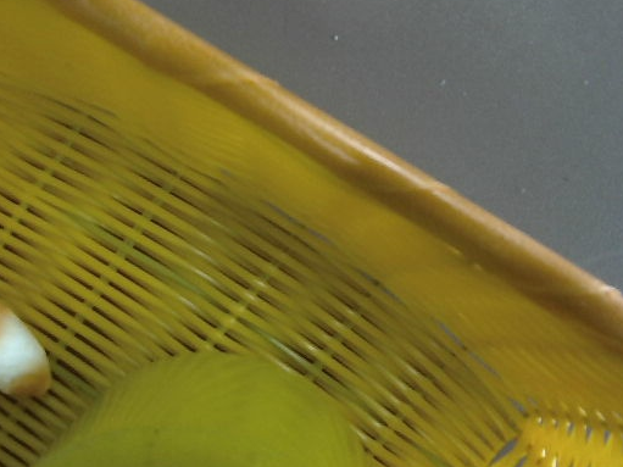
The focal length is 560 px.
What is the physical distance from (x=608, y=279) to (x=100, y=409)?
0.163 metres

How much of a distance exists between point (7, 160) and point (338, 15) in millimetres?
119

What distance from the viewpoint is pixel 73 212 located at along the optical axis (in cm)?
18.4

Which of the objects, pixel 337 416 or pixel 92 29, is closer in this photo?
pixel 92 29

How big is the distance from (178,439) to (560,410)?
111 mm

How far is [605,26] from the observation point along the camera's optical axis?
0.591 feet

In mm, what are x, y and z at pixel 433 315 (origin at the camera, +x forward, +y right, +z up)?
(177, 38, -25)

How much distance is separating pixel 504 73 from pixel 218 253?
0.110 m

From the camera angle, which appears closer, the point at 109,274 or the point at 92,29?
the point at 92,29

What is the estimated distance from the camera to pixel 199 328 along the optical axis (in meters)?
0.185

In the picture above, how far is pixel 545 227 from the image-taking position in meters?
0.186

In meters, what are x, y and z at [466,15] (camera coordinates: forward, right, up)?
(0.182, 0.051, 0.071)

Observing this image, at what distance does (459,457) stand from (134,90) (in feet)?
0.493

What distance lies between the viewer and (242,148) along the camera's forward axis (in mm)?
141

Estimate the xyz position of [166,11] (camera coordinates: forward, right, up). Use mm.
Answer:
(187, -49, 75)

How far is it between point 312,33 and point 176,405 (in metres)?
0.122

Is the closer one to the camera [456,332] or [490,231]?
[490,231]

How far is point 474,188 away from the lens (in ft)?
0.612

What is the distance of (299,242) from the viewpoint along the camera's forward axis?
7.12 inches

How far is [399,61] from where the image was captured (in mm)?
184

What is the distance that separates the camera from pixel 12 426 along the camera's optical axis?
7.47 inches
